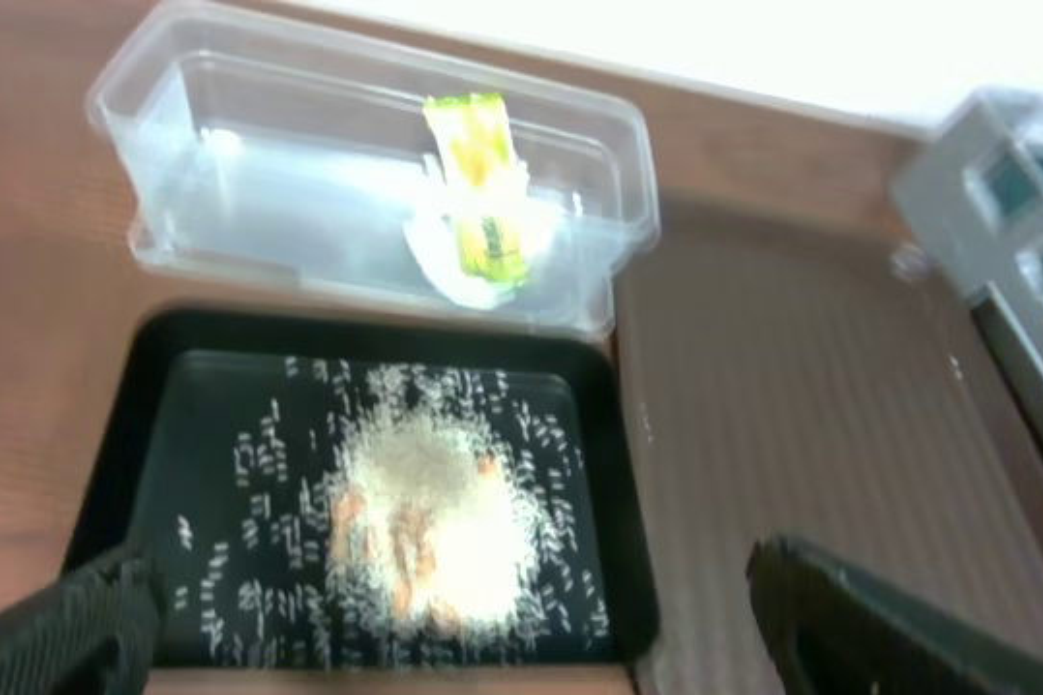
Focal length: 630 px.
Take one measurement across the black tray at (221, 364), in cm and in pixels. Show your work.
Real span ≈ 27.6 cm
Opposite edges: (89, 486), (634, 495)
Span in pixels = √((634 − 89)² + (495 − 486)²) = 545 px
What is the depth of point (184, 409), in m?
0.354
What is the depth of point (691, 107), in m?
0.617
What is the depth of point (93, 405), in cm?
35.0
